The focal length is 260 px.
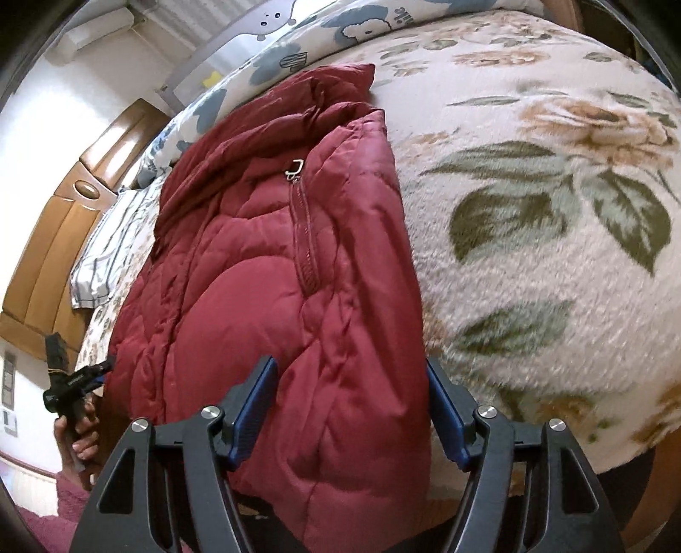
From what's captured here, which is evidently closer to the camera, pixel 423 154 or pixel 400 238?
pixel 400 238

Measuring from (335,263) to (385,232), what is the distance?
0.03 metres

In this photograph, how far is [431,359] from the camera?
10.1cm

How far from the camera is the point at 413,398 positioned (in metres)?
0.08

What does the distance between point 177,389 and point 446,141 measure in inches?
11.05

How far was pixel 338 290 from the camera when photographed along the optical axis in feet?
0.41

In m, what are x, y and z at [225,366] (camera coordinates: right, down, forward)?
(-0.064, 0.040, 0.126)

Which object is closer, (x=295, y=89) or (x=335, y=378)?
(x=335, y=378)

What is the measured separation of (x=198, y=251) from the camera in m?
0.22

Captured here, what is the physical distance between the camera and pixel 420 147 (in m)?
0.19

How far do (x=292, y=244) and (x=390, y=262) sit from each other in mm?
84

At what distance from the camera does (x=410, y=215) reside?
159 mm

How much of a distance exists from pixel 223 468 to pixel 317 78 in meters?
0.38

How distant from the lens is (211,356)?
0.436 ft

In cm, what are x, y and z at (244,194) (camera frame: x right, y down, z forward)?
(-10.3, -10.0, 24.3)

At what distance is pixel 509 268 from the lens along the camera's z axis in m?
0.11

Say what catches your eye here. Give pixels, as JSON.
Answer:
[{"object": "striped pillow", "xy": [110, 246]}, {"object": "blue-and-white patterned duvet", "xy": [298, 47]}, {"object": "wooden headboard", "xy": [64, 221]}]

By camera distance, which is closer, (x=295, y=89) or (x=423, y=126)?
(x=423, y=126)
